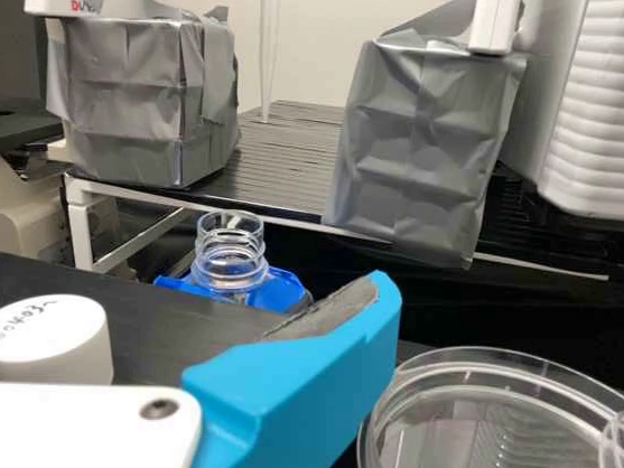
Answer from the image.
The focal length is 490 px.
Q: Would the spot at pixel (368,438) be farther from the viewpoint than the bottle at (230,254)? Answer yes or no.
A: no
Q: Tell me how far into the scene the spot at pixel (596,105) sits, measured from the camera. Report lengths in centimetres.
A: Depth: 23.2 centimetres.
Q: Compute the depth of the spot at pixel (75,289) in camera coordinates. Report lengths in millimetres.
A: 236 millimetres from the camera.
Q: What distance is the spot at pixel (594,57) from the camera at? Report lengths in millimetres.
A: Its depth is about 235 millimetres.
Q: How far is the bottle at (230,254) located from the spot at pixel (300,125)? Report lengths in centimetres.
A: About 41.2 centimetres.
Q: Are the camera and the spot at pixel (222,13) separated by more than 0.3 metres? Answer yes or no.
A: yes
